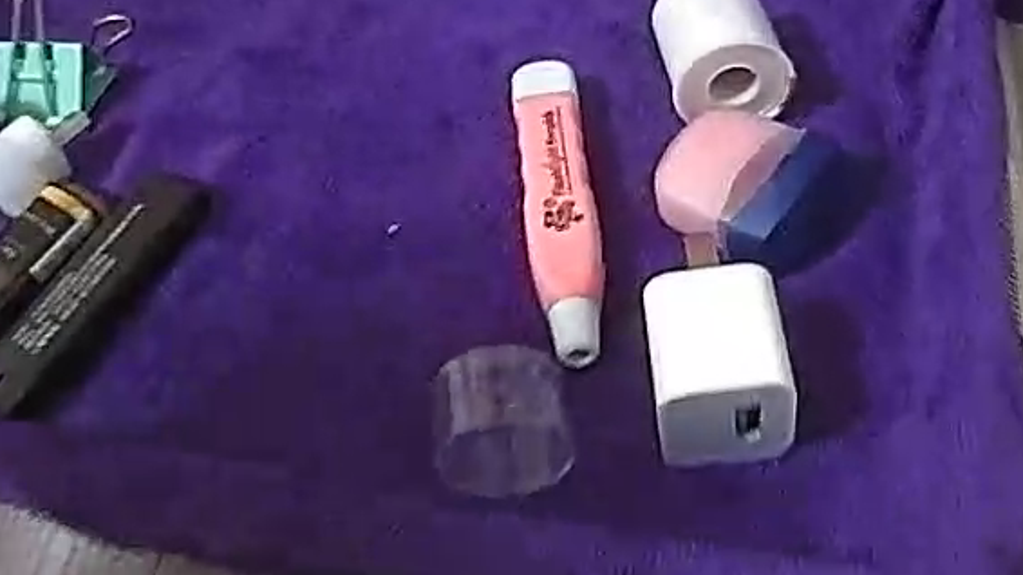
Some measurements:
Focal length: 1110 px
Using only one horizontal arrow key, which one, right or left, walks a crosshair from the pink tube onto the pink-and-blue eraser? right
Which of the white roll or the pink tube could be slid right, as the camera sees it, without getting any closer to the other? the white roll
